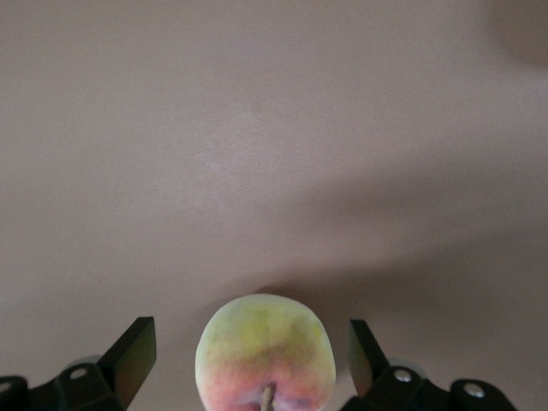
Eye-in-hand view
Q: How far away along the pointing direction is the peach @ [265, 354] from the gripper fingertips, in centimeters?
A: 0.9 centimeters
